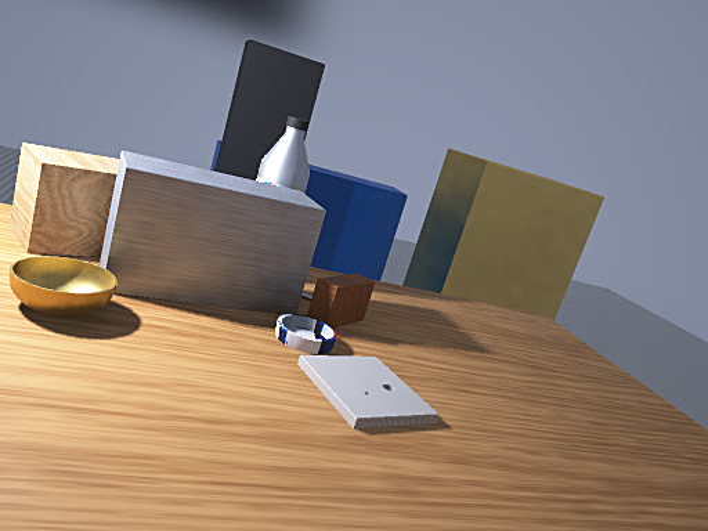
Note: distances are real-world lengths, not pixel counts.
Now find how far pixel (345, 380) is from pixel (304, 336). 4.4 inches
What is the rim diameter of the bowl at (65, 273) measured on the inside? 3.4 inches
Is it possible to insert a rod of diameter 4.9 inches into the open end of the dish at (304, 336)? No
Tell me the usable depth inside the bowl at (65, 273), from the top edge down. 1.2 inches
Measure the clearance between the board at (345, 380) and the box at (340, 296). 3.2 inches
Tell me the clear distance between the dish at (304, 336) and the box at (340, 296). 0.6 inches
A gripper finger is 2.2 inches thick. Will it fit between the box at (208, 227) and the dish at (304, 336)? No
